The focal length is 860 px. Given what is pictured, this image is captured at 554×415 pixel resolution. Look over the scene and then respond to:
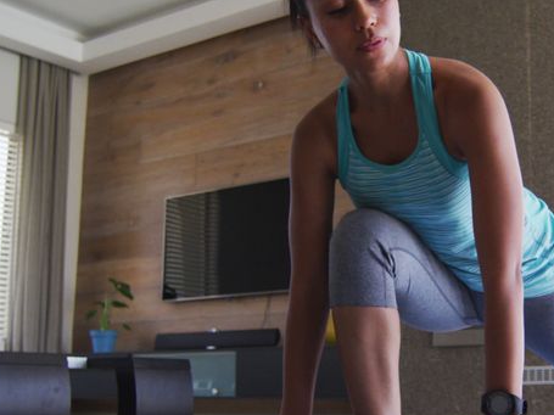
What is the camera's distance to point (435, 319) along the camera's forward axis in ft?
4.62

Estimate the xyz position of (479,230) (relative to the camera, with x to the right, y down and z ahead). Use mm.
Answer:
(274, 31, 1151)

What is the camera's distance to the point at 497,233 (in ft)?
3.71

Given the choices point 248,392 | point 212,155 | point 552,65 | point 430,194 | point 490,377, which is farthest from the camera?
point 212,155

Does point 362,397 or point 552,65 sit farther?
point 552,65

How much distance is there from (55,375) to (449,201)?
4.51 ft

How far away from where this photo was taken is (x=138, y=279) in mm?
5749

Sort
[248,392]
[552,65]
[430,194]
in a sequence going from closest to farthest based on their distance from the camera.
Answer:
1. [430,194]
2. [552,65]
3. [248,392]

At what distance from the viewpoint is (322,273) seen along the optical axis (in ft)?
4.42

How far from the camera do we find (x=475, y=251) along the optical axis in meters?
1.36

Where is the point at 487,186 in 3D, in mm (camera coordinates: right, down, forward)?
(284, -29, 1146)

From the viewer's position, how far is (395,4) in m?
1.27

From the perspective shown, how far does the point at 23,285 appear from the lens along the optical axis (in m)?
5.76

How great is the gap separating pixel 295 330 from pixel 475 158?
39cm

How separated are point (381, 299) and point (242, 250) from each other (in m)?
3.91

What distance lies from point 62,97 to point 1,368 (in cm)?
429

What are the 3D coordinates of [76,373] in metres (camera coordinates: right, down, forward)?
(-1.09, 0.92, 4.98)

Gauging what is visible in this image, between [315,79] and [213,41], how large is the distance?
987mm

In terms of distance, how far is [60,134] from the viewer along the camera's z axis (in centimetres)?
615

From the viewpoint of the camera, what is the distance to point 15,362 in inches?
86.5

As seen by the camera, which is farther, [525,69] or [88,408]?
[88,408]

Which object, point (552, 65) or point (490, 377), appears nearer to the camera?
point (490, 377)

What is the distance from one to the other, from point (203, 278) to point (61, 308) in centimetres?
117
